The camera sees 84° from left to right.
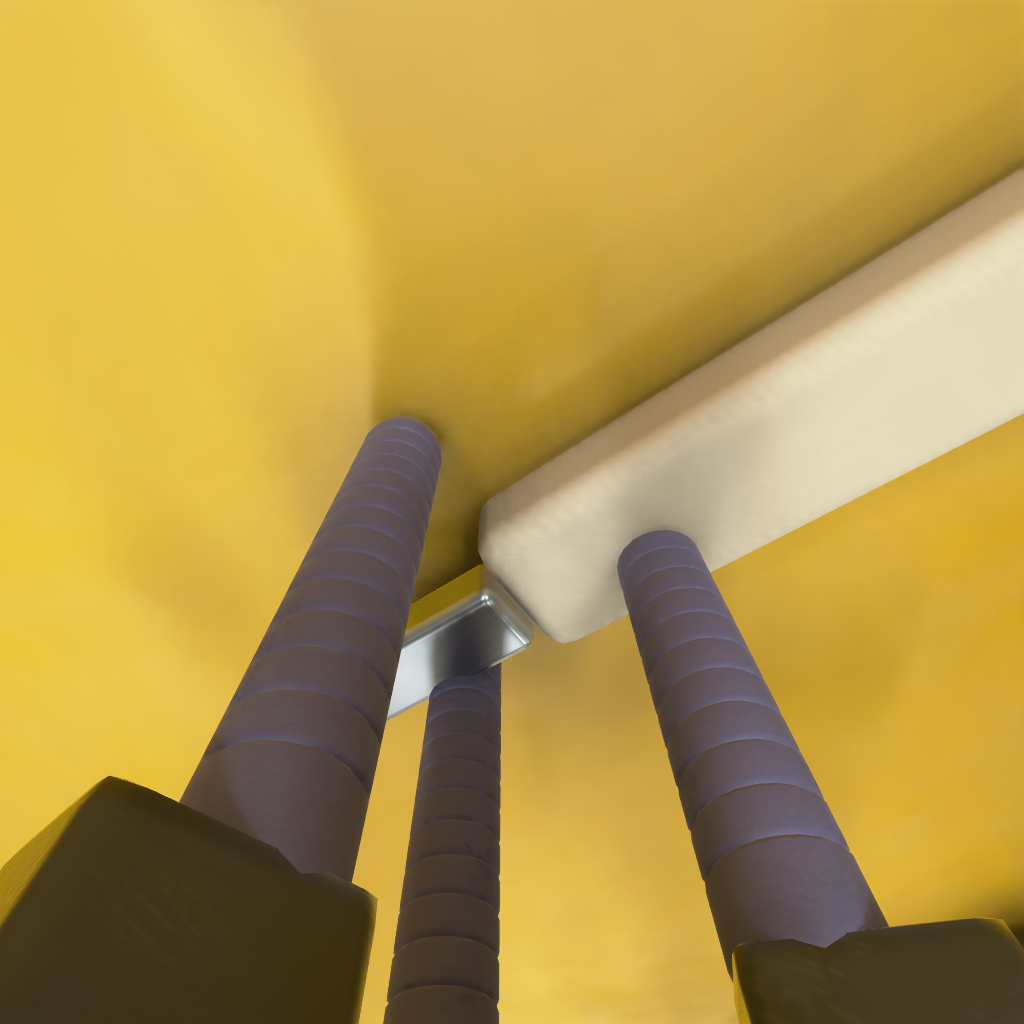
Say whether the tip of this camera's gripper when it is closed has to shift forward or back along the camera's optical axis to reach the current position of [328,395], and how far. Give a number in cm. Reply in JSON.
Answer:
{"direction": "back", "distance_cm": 1.9}

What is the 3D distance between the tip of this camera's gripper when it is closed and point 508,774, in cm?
10.6

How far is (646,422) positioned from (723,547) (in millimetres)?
30

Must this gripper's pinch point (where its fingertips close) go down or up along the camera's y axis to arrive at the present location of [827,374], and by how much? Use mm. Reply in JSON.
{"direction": "up", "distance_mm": 27}

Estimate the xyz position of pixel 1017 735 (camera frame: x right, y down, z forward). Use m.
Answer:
(0.176, 0.078, 0.196)

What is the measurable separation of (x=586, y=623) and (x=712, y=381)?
5.6cm

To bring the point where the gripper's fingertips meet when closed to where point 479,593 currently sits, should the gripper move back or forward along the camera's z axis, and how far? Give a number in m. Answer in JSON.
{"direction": "back", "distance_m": 0.022}

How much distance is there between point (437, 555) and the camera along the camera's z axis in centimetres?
14.6

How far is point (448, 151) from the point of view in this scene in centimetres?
9.9

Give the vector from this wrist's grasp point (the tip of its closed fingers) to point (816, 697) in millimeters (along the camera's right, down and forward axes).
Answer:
(100, 56, 41)

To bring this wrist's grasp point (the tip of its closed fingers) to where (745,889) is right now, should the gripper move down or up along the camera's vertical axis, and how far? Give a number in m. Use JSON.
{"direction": "down", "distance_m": 0.036}

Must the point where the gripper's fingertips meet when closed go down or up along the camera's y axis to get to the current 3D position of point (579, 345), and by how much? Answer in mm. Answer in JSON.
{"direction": "up", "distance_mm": 38}

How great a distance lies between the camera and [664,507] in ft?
0.359

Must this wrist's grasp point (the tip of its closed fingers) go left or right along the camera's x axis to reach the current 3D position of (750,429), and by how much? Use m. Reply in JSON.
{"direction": "right", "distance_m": 0.044}

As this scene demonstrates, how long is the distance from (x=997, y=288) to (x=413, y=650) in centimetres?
12.4

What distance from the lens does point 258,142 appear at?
0.318ft

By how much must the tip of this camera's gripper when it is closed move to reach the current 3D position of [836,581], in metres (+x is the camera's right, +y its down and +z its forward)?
(0.091, 0.015, 0.014)

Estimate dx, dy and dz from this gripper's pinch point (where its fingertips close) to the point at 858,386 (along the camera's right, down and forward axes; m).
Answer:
(0.062, -0.025, -0.043)

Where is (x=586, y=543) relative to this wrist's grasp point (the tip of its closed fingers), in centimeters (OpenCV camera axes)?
(1.7, 0.3, -2.8)

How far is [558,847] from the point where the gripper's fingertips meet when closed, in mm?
159
